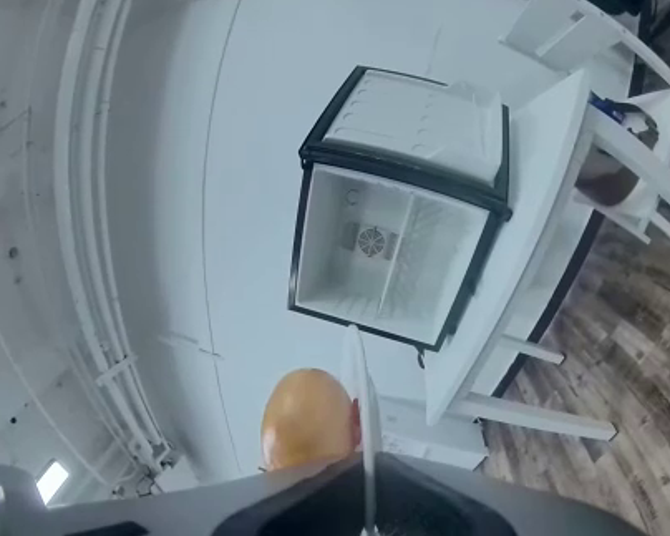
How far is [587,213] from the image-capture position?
2.907 feet

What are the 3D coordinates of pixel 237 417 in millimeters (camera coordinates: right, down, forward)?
(-955, 1335, 2040)

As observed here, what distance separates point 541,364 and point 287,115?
6.044 feet

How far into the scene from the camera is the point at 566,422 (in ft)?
1.545

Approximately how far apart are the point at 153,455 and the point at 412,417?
2.860 m

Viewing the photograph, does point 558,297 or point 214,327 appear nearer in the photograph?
point 558,297

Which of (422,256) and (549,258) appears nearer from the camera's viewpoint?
(422,256)

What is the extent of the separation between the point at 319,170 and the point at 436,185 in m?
0.273

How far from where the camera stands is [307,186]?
2.012 feet

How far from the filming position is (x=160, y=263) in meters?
1.735

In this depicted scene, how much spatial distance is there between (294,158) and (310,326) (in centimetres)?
94.3

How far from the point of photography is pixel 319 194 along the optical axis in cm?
65.3

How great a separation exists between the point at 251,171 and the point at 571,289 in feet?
5.901

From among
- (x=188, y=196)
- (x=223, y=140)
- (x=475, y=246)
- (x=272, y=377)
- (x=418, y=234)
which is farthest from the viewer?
(x=272, y=377)

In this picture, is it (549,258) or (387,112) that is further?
(549,258)

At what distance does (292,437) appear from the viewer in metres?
0.126

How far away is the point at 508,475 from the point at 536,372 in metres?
0.592

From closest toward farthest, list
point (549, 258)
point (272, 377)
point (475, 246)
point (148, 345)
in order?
1. point (475, 246)
2. point (549, 258)
3. point (272, 377)
4. point (148, 345)

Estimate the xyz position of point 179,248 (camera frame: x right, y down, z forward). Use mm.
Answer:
(-1045, -168, 1643)

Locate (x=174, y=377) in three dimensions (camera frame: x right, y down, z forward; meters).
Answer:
(-1.560, 0.950, 2.087)

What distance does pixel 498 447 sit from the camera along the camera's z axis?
1.009m

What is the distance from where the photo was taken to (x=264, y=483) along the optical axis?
0.206 feet

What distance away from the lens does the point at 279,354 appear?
166.9 cm
